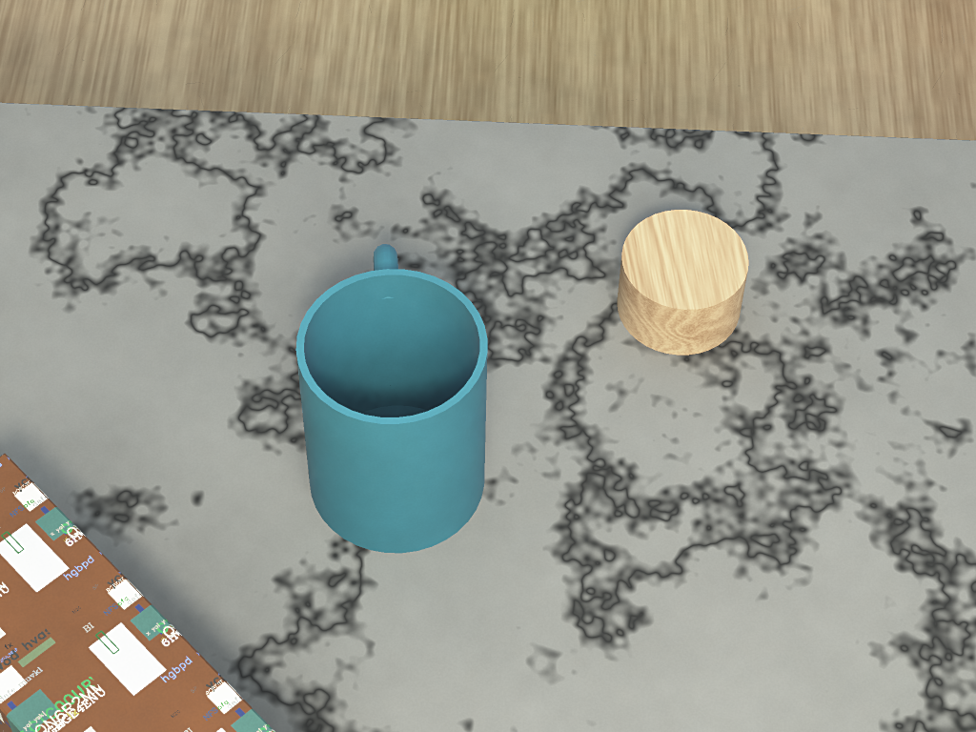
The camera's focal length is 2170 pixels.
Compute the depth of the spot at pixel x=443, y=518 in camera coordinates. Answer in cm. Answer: 88.8
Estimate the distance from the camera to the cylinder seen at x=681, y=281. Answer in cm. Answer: 94.1
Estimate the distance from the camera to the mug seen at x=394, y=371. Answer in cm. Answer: 91.6
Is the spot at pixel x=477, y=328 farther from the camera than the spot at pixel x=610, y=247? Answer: No.
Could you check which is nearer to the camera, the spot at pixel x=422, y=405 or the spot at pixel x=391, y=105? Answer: spot at pixel x=422, y=405
